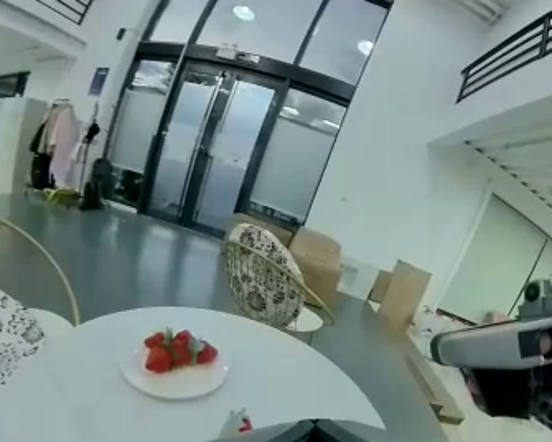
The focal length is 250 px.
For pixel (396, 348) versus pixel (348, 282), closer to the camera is pixel (396, 348).
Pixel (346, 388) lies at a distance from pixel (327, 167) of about 3.28 metres.
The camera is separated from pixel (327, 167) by 3.41 metres.
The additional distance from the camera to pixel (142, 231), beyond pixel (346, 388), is 2.93 metres.
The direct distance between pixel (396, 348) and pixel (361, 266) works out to 1.36 metres.
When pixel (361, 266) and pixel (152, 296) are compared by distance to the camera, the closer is pixel (152, 296).
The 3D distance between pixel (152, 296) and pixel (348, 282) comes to 2.49 metres.
